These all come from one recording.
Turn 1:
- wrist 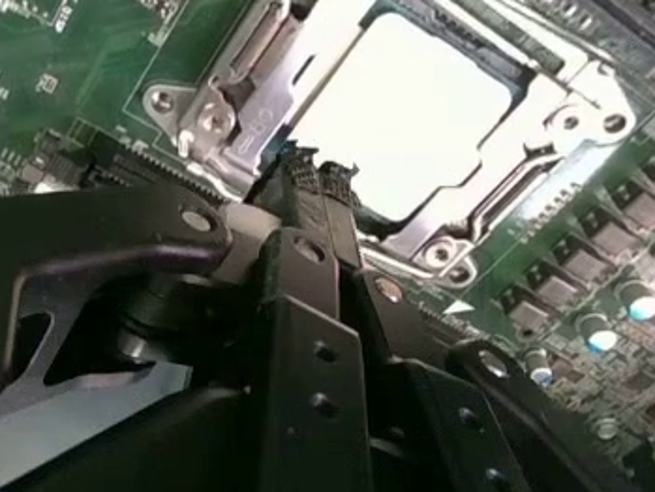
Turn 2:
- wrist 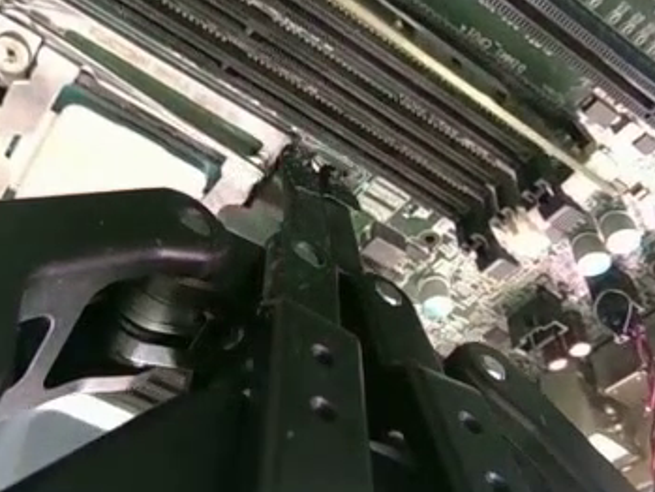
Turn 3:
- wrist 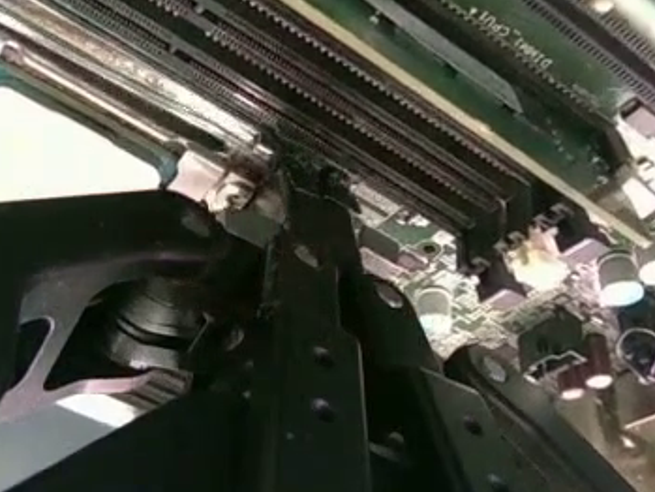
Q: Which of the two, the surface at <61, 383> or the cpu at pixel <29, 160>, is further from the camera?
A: The cpu at pixel <29, 160>.
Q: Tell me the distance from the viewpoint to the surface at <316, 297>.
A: 11.2 cm.
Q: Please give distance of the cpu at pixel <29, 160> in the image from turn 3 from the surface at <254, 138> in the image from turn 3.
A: 4.8 cm.
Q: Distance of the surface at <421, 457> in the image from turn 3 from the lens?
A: 8.9 cm.
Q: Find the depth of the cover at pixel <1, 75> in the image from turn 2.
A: 16.5 cm.
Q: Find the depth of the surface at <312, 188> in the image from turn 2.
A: 14.5 cm.
